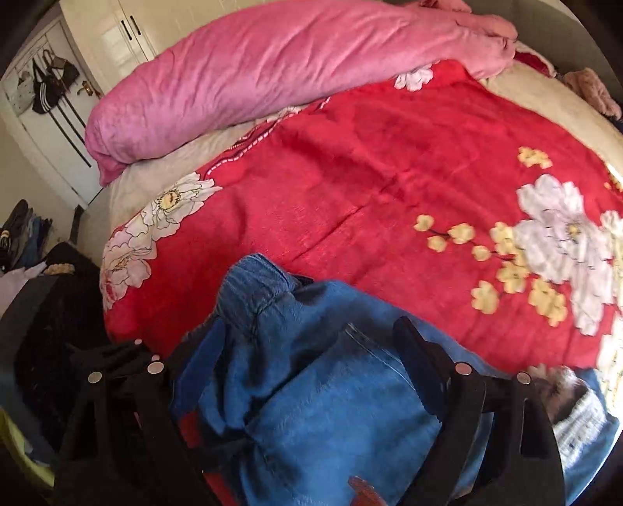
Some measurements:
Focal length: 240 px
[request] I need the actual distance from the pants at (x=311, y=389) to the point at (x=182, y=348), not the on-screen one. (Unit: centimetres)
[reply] 6.2 centimetres
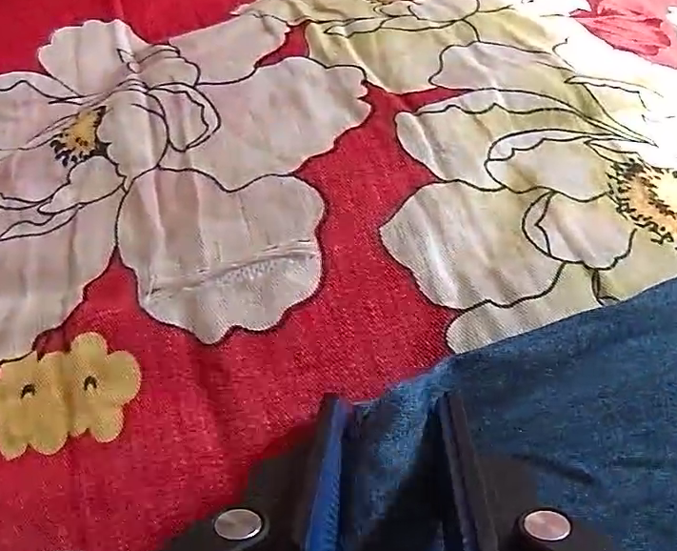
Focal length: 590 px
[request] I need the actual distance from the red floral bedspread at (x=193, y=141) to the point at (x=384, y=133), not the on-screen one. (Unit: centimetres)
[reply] 5.8 centimetres
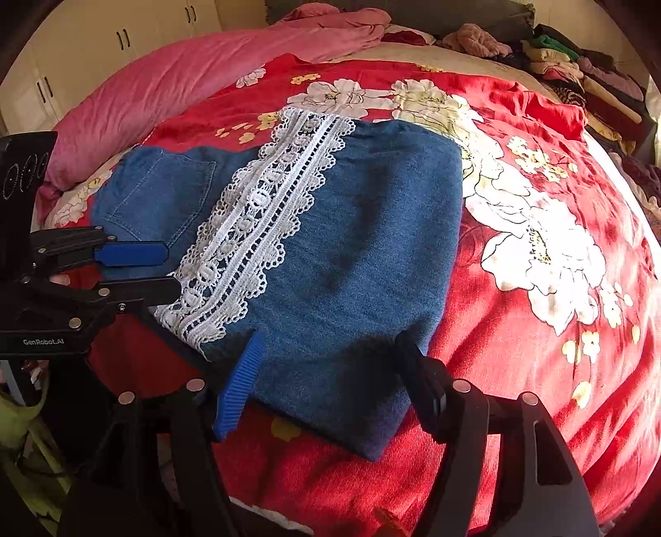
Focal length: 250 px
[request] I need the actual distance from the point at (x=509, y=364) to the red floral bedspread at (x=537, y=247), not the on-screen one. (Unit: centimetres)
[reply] 9.4 centimetres
